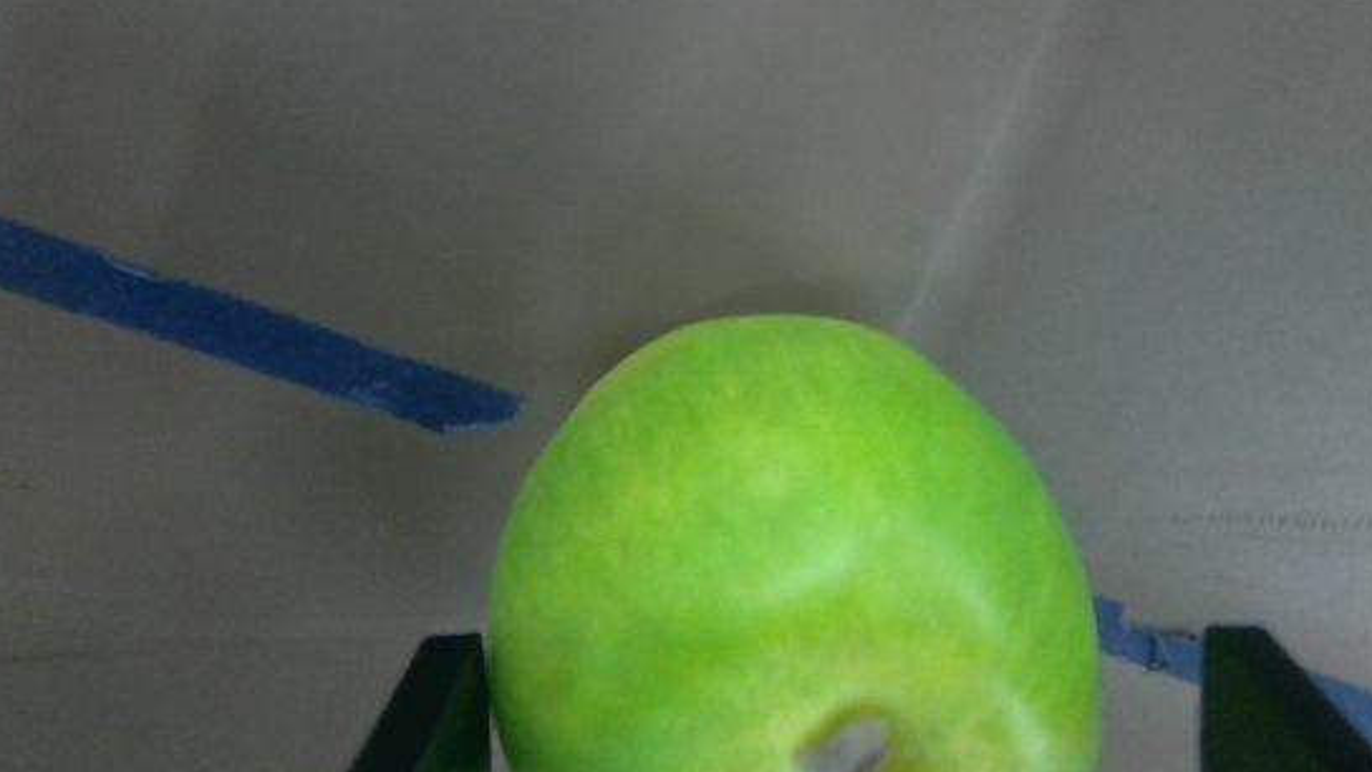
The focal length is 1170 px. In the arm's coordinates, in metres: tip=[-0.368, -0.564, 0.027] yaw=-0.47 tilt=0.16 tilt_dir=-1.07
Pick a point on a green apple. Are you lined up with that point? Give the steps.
Green apple: at (793, 606)
Spot straight below the gripper: (836, 653)
Gap right in the picture ≈ -0.010 m
Gap up in the picture ≈ 0.020 m
Picture right, in the arm's axes = (cos(yaw), sin(yaw)) = (cos(-0.47), sin(-0.47)) = (0.892, -0.453)
Picture up, in the arm's axes = (-sin(yaw), cos(yaw)) = (0.453, 0.892)
Move = gap right × picture right + gap up × picture up = -0.010 × (0.892, -0.453) + 0.020 × (0.453, 0.892) = (0.000, 0.022) m
New position = tip + move = (-0.368, -0.564) + (0.000, 0.022) = (-0.368, -0.542) m
Length of the move = √(0.000² + 0.022²) = 0.022 m
Lined up (within 0.02 m)? 0.022 ≥ 0.02, so no
